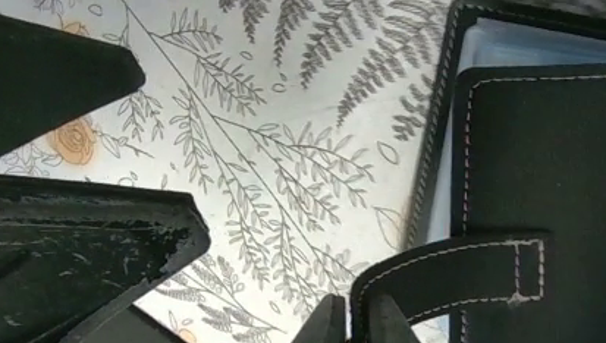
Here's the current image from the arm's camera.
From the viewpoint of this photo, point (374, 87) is 0.212 meters away.
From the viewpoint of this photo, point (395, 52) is 0.206 meters away.
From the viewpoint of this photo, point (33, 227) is 0.120 meters away.
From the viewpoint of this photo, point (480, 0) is 0.188 meters away.
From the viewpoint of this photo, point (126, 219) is 0.127 meters away.
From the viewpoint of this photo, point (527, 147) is 0.149 meters away.
